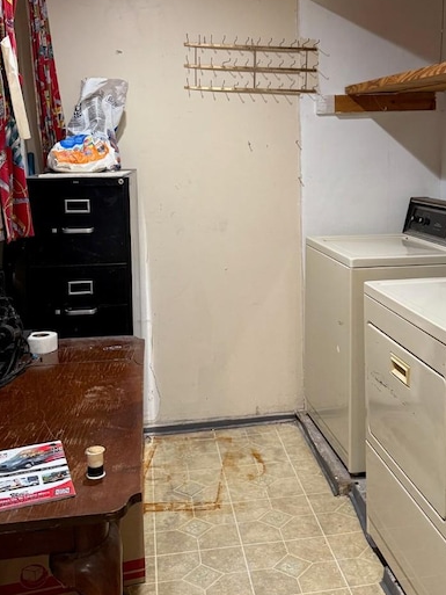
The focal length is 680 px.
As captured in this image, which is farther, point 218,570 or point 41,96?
point 41,96

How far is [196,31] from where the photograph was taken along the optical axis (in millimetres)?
3261

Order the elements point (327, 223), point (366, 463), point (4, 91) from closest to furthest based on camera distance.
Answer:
1. point (4, 91)
2. point (366, 463)
3. point (327, 223)

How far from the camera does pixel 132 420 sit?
178 cm

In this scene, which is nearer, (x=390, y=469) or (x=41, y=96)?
(x=390, y=469)

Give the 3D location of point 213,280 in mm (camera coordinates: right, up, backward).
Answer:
(-46, 94, -3518)

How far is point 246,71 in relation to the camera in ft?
10.9

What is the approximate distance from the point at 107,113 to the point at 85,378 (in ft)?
5.05

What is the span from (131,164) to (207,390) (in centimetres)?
123

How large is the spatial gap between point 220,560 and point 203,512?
1.09 feet

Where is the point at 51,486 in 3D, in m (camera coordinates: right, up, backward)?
(-0.34, -0.38, -1.44)

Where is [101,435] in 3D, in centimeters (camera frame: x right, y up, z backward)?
(-29, -33, -169)

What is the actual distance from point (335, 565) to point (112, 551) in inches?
50.4

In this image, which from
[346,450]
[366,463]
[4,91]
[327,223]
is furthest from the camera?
[327,223]

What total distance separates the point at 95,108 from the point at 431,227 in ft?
5.55

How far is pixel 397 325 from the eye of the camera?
2088 mm

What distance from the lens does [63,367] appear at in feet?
7.28

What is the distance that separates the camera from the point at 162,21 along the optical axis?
323 centimetres

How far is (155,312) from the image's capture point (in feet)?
11.5

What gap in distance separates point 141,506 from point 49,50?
1974mm

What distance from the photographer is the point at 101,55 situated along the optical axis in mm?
3234

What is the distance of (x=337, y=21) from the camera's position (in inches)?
130

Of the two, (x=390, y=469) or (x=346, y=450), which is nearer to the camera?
(x=390, y=469)
